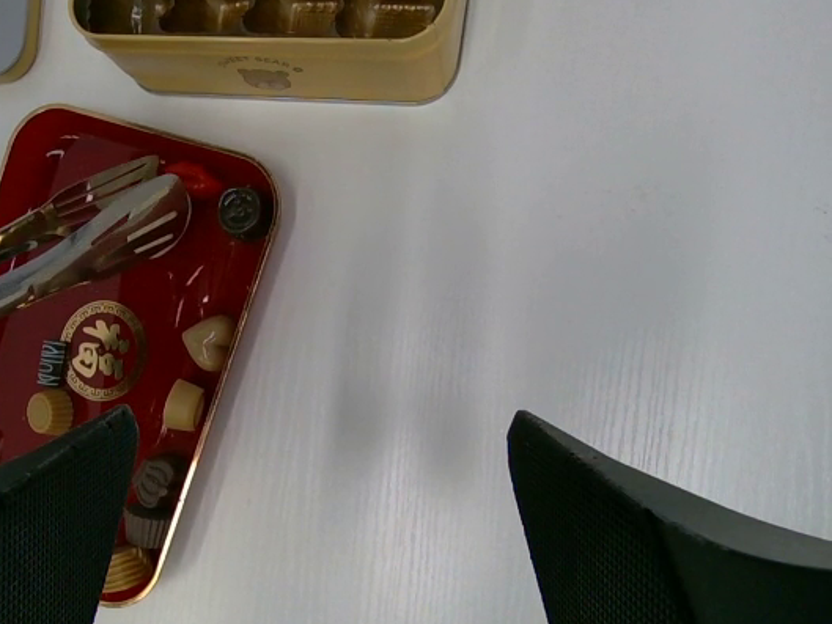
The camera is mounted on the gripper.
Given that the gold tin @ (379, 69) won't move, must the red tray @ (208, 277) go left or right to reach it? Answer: right
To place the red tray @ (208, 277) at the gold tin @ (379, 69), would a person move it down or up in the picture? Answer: up
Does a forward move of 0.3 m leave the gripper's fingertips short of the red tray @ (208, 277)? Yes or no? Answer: no
